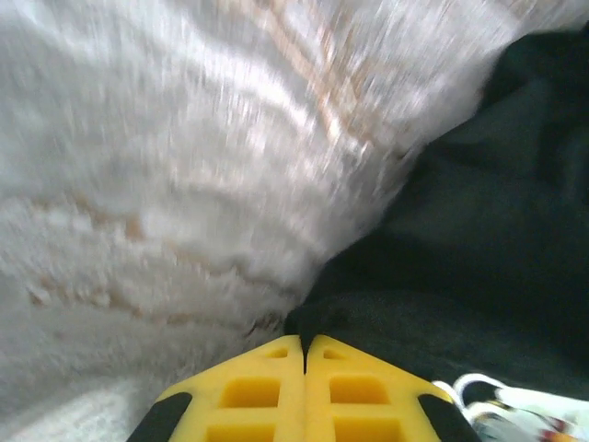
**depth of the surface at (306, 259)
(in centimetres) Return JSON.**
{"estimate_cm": 12.2}

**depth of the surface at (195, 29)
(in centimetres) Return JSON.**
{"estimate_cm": 9.9}

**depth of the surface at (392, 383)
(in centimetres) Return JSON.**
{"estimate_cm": 6.7}

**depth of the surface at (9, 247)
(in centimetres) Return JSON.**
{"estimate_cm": 8.1}

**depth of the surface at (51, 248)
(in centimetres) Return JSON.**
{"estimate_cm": 8.5}

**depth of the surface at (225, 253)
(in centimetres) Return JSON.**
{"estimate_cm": 10.7}

